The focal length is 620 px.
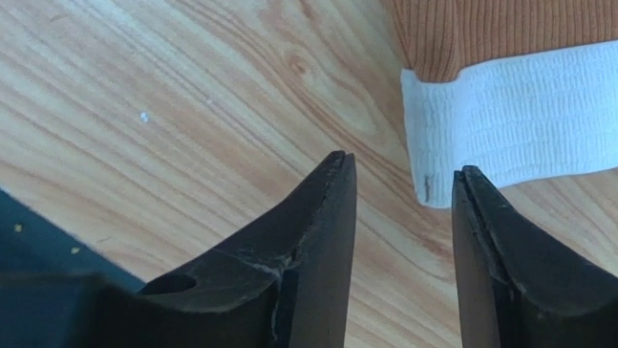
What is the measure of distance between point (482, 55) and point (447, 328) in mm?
85

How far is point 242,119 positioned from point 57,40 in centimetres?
4.8

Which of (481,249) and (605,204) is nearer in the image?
(481,249)

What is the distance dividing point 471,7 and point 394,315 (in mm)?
94

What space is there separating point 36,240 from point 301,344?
12.6cm

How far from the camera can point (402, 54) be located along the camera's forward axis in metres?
0.158

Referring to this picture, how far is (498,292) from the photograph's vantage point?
0.073 metres

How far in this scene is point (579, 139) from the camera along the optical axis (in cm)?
16.5

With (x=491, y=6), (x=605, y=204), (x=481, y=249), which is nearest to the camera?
(x=481, y=249)

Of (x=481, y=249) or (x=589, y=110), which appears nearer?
(x=481, y=249)

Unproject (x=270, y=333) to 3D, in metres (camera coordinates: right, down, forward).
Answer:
(-0.003, 0.015, 0.064)

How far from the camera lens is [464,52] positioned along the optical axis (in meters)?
0.156

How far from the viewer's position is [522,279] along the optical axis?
0.252 ft

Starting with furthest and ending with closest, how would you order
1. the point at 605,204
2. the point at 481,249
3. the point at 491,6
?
the point at 605,204
the point at 491,6
the point at 481,249

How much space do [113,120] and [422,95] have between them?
8.0cm

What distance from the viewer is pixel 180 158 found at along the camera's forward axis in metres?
0.171

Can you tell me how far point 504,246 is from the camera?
0.090 m

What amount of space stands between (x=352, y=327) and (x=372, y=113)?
0.217ft

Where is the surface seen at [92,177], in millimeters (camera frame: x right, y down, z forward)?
(-55, 0, 172)

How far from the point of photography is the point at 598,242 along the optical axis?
18.0cm

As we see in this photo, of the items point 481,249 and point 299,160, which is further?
point 299,160

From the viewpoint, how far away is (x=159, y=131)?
0.168m

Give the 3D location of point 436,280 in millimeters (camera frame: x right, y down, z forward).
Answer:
(38, 32, 184)
